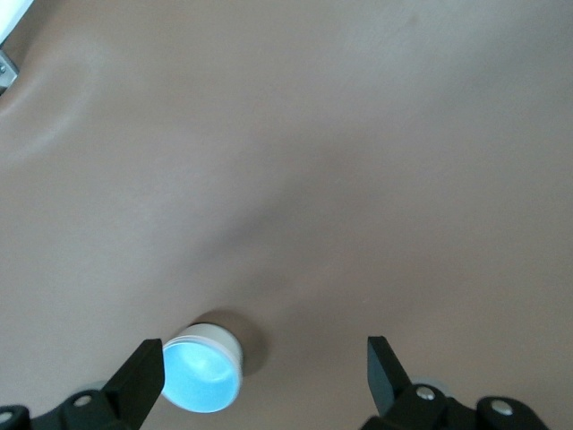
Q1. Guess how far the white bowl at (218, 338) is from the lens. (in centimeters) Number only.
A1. 44.0

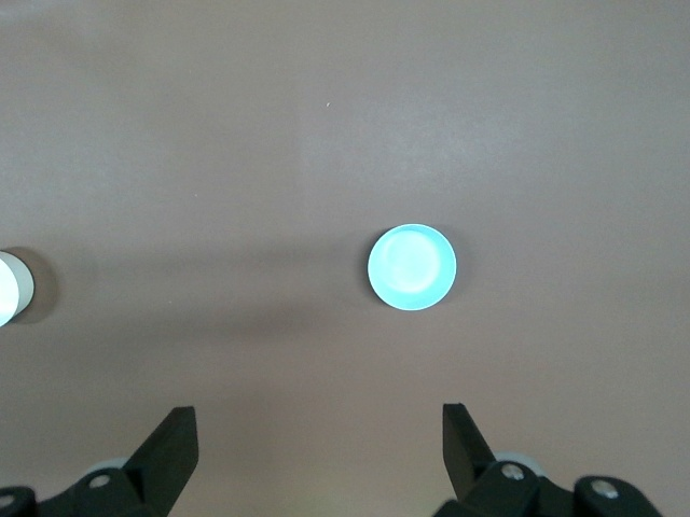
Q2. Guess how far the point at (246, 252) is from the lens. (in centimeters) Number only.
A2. 61.6

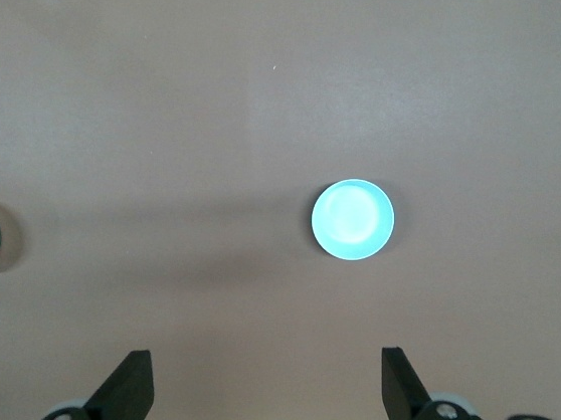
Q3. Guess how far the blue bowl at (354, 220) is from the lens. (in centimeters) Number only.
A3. 60.2

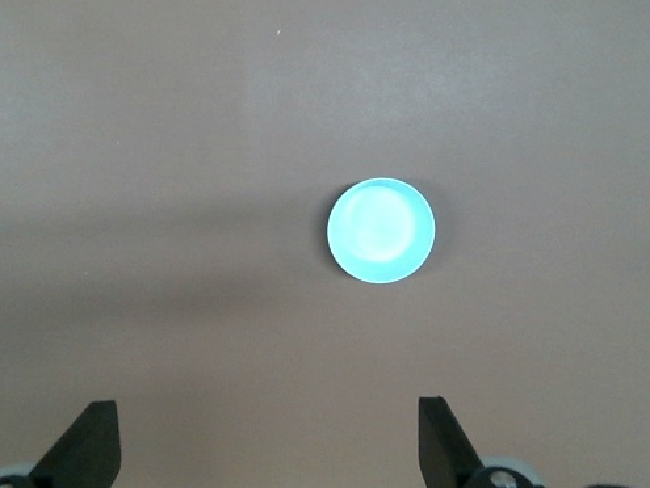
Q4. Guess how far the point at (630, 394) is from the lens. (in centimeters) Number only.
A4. 66.8

